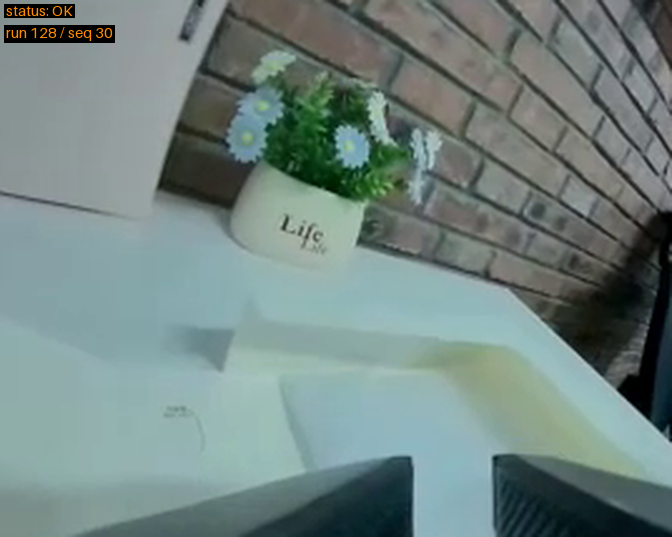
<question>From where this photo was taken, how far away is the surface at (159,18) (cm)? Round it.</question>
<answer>23 cm</answer>
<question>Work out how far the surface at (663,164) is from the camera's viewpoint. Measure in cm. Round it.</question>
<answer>59 cm</answer>
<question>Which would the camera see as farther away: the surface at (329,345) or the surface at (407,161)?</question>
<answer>the surface at (407,161)</answer>
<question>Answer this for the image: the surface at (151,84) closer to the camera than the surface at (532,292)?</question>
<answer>yes</answer>
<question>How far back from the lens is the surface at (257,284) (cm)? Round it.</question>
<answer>31 cm</answer>
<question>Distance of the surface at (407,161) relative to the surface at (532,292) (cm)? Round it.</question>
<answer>49 cm</answer>
